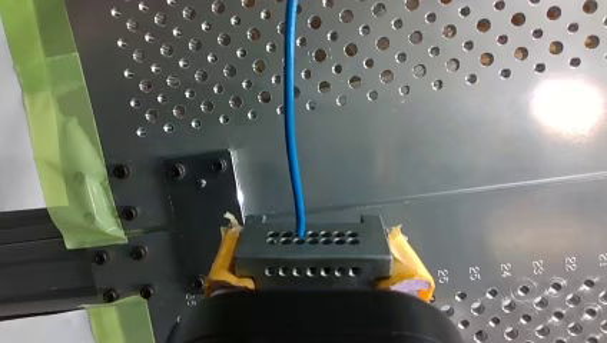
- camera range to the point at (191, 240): 30.6 cm
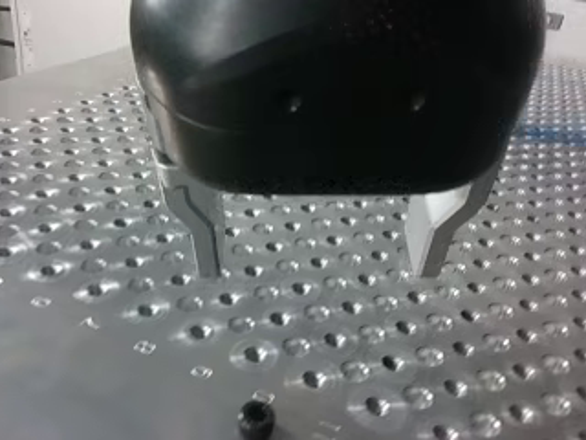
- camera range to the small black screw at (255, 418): 14.9 cm
